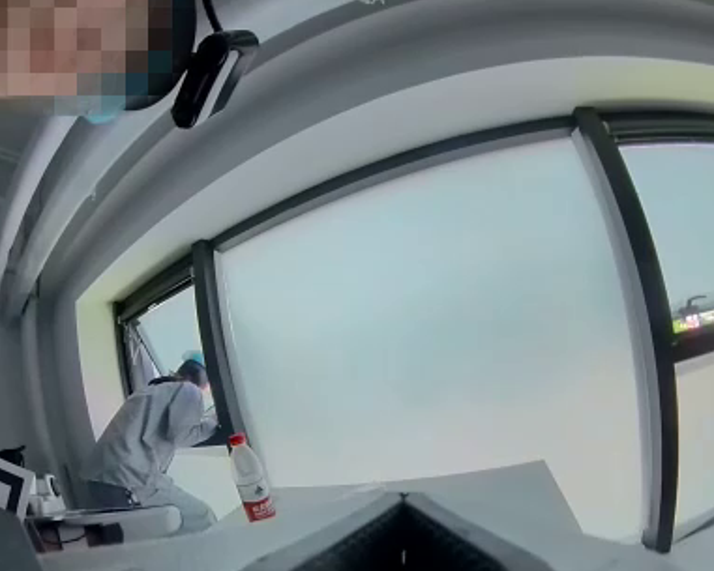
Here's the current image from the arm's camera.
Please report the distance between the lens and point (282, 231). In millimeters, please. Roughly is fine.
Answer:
1254
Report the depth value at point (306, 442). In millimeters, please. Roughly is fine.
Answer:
1060
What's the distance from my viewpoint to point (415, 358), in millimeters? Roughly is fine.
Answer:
953
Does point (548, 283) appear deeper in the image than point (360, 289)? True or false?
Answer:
false
